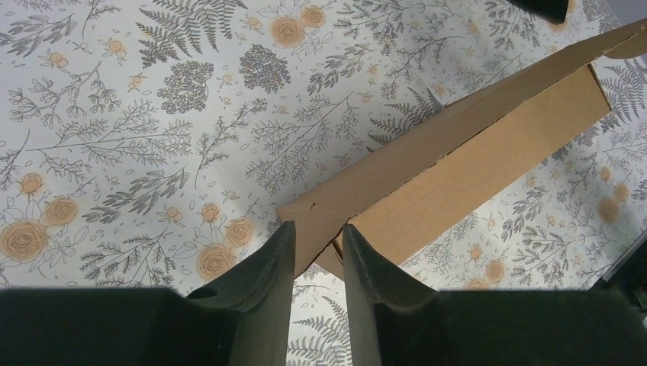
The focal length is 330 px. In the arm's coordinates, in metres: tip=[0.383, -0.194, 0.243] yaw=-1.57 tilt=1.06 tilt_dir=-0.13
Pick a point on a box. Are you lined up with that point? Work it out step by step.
Box: at (495, 127)
Spot straight below the gripper: (274, 236)
Gap right in the image ≈ 0.134 m
Gap up in the image ≈ 0.074 m
Image right, in the arm's axes = (cos(yaw), sin(yaw)) = (cos(-1.57), sin(-1.57)) = (0.001, -1.000)
Image up, in the arm's axes = (-sin(yaw), cos(yaw)) = (1.000, 0.001)
Move = gap right · image right + gap up · image up = 0.134 · (0.001, -1.000) + 0.074 · (1.000, 0.001) = (0.074, -0.134) m
Target = tip + move = (0.383, -0.194) + (0.074, -0.134) = (0.457, -0.328) m
Distance to move = √(0.074² + (-0.134)²) = 0.153 m
Lined up (within 0.02 m)? 0.153 ≥ 0.02, so no
